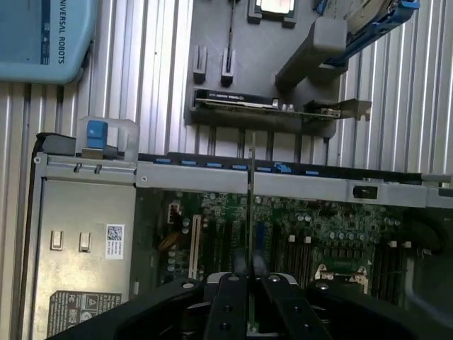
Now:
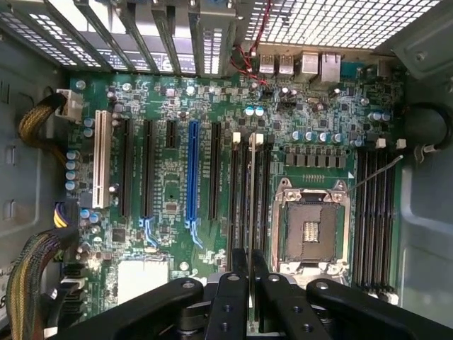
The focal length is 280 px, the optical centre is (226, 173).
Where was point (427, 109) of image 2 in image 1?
[427, 225]
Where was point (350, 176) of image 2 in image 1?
[369, 263]
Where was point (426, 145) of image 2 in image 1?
[425, 248]
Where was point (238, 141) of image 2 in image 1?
[293, 241]
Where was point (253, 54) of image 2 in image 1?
hidden
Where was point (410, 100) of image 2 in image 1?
[415, 210]
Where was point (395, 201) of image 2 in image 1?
[401, 282]
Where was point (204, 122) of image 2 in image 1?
[267, 223]
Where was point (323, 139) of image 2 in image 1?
[351, 238]
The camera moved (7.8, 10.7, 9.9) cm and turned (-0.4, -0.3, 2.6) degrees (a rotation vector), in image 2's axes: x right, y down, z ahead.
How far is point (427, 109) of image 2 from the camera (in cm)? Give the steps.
In image 1: (427, 225)
Lens distortion: small
Without the rotation = (427, 225) rotated by (0.4, 0.3, -2.6) degrees = (431, 214)
Shift in y = 214 - 109 = 105 px
Pixels from centre = 214 - 173 = 41 px
Depth = (focal length × move down - pixels from centre × move ahead) / shift = (280 × 10.7 - 41 × 9.9) / 105 = (2996 - 405.9) / 105 = 2590.1 / 105 = 24.7 cm
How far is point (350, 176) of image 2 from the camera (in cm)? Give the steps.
In image 1: (369, 263)
Lens distortion: small
Without the rotation = (369, 263) rotated by (0.4, 0.3, -2.6) degrees = (374, 254)
Shift in y = 254 - 176 = 78 px
Pixels from centre = 254 - 173 = 81 px
Depth = (focal length × move down - pixels from centre × move ahead) / shift = (280 × 10.7 - 81 × 9.9) / 78 = (2996 - 801.9) / 78 = 2194.1 / 78 = 28.1 cm
